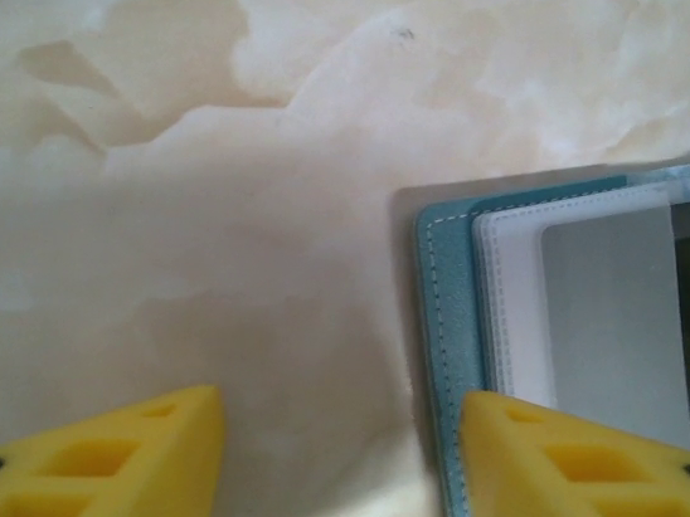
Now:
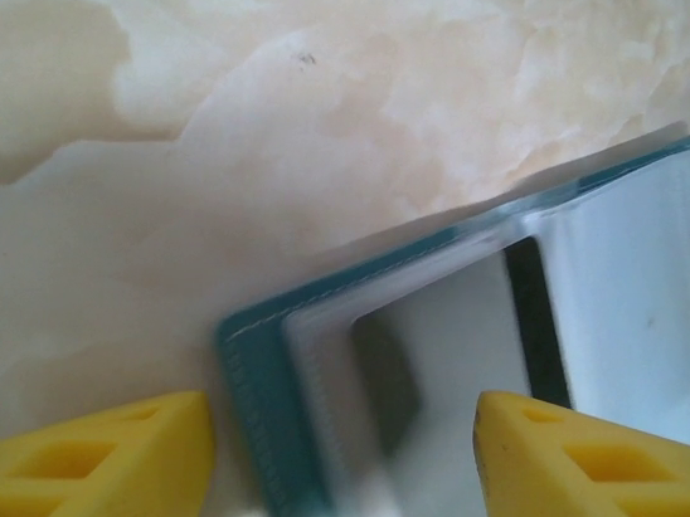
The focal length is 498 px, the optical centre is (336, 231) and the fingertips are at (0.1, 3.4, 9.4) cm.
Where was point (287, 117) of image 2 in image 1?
[387, 88]
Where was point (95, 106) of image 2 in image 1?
[218, 76]
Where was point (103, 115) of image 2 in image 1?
[225, 84]
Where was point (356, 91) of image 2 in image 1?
[453, 64]
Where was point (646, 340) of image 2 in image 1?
out of view
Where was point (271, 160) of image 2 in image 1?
[370, 129]
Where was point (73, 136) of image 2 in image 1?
[199, 102]
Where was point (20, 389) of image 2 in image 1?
[151, 322]
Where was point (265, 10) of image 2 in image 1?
out of view
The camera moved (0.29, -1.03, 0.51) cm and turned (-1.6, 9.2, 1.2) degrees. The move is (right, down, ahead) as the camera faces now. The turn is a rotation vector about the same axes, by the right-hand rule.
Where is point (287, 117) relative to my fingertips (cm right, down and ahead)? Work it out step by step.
In image 1: (387, 88)
Lens distortion: small
With the camera's turn undone = (387, 88) rotated by (1.6, -9.2, -1.2) degrees = (304, 73)
Disparity in y = 73 − 117 = -44 px
Pixels from centre = 73 − 231 = -158 px
Depth = (focal length × move down − pixels from centre × move ahead) ÷ disparity = (498 × (-1.03) − (-158) × 0.51) ÷ (-44) = (-512.94 − (-80.58)) ÷ (-44) = -432.36 ÷ (-44) = 9.8 cm
Right of the camera = (x − centre x) × depth ÷ focal length = (287 − 336) × 9.8 ÷ 498 = -1.0 cm
Down from the camera = (y − centre y) × depth ÷ focal length = (117 − 231) × 9.8 ÷ 498 = -2.2 cm
Offset = (right, down, depth) − fingertips = (-1.0, -2.2, 9.8) − (0.1, 3.4, 9.4) = (-1.1, -5.6, 0.4) cm
Would the fingertips close on that exact spot? no
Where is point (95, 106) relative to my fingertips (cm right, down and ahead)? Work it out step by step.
In image 1: (218, 76)
Lens distortion: small
With the camera's turn undone = (218, 76) rotated by (1.6, -9.2, -1.2) degrees = (124, 55)
Disparity in y = 55 − 106 = -51 px
Pixels from centre = 55 − 231 = -176 px
Depth = (focal length × move down − pixels from centre × move ahead) ÷ disparity = (498 × (-1.03) − (-176) × 0.51) ÷ (-51) = (-512.94 − (-89.76)) ÷ (-51) = -423.18 ÷ (-51) = 8.3 cm
Right of the camera = (x − centre x) × depth ÷ focal length = (95 − 336) × 8.3 ÷ 498 = -4.0 cm
Down from the camera = (y − centre y) × depth ÷ focal length = (106 − 231) × 8.3 ÷ 498 = -2.1 cm
Offset = (right, down, depth) − fingertips = (-4.0, -2.1, 8.3) − (0.1, 3.4, 9.4) = (-4.1, -5.5, -1.1) cm
Would the fingertips close on that exact spot? no
